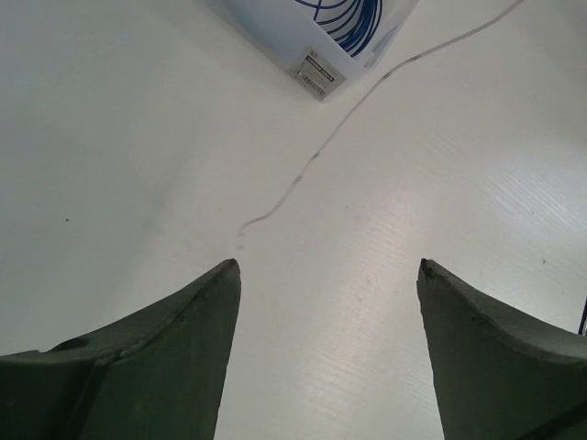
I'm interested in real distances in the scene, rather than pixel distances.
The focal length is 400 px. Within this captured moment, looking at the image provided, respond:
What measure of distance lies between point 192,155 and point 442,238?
193 mm

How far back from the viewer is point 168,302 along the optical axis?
0.344ft

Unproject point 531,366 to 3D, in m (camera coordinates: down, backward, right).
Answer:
(0.024, -0.061, 0.040)

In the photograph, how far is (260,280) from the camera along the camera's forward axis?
0.249 metres

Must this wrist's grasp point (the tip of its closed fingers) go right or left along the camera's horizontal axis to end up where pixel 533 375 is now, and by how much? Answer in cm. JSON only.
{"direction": "right", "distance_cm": 2.6}

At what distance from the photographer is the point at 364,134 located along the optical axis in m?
0.283

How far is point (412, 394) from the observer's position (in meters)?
0.279

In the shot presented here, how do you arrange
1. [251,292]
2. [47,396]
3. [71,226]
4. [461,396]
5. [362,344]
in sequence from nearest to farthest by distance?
[47,396], [461,396], [71,226], [251,292], [362,344]

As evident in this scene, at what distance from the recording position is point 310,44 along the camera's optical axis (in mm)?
230

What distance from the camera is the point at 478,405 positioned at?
0.278 feet

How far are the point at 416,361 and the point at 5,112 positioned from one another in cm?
29.3

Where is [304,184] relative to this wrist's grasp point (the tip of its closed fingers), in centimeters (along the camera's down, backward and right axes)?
(-4.2, -11.6, -0.5)

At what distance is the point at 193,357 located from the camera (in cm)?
10.2

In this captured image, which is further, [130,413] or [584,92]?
[584,92]

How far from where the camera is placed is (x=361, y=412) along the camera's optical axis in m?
0.264

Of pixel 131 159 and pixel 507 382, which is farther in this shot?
pixel 131 159

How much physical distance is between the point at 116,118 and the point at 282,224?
0.112 m

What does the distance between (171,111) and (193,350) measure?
0.175 metres

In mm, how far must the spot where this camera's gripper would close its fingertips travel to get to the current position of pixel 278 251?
108

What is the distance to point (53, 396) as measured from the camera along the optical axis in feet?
0.177

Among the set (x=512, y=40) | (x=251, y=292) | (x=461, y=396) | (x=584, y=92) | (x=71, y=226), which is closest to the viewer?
(x=461, y=396)

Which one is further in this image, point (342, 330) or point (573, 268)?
point (573, 268)

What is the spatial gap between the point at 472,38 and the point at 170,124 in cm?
26.6

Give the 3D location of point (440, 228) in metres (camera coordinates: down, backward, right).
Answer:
(0.007, -0.300, 0.116)

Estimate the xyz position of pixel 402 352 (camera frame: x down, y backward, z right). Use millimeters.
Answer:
(96, -279, 79)

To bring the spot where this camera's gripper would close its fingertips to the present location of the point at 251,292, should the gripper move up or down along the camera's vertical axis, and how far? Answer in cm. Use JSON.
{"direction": "down", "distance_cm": 2.7}

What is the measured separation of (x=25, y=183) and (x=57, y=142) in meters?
0.026
